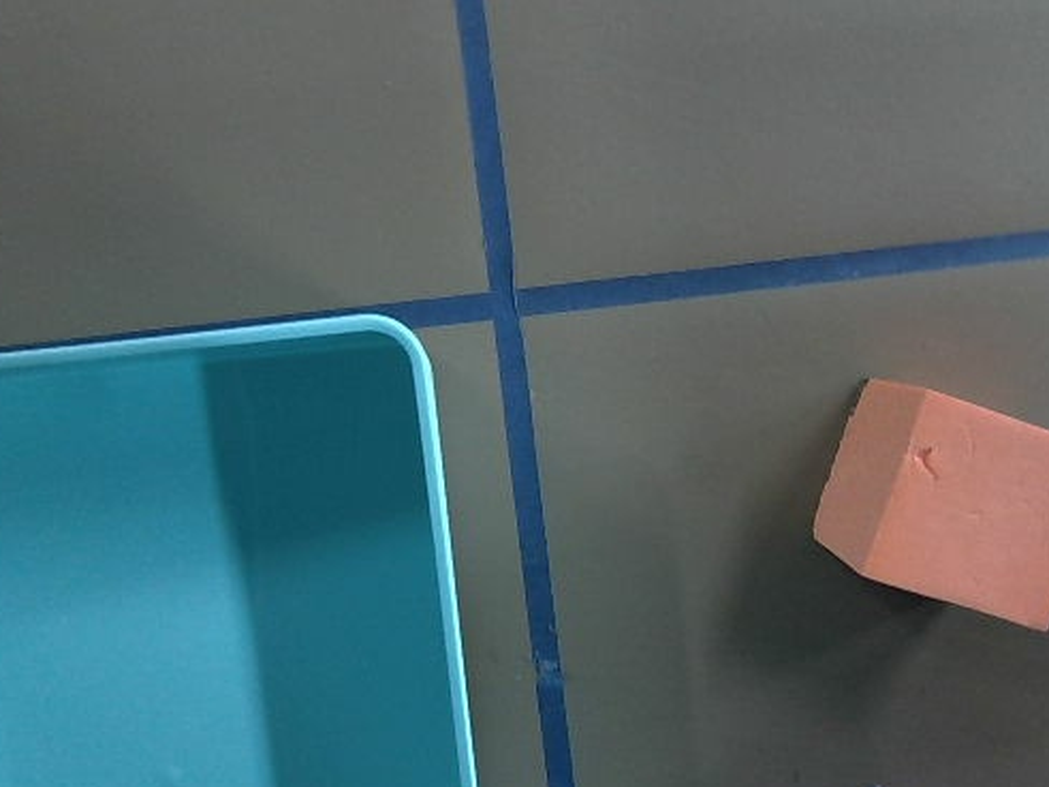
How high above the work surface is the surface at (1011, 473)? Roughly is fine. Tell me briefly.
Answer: It's 59 mm up.
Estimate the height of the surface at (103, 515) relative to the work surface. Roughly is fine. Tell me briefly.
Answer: It's 0 mm up.
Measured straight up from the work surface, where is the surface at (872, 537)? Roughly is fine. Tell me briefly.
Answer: Its height is 57 mm.
